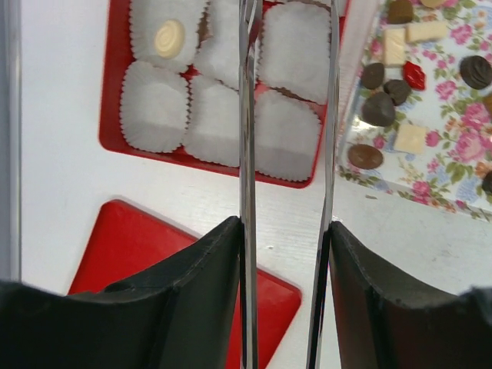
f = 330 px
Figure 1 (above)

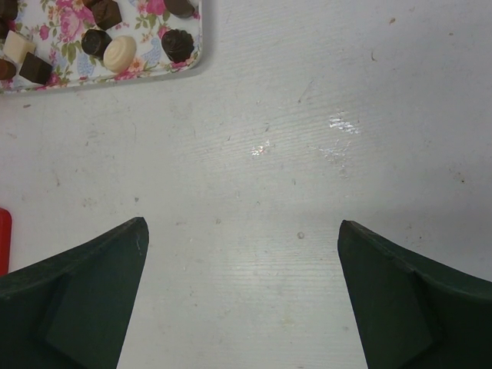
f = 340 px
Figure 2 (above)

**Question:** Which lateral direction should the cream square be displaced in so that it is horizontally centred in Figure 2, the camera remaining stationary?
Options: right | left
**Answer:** right

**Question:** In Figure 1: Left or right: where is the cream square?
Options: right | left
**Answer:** right

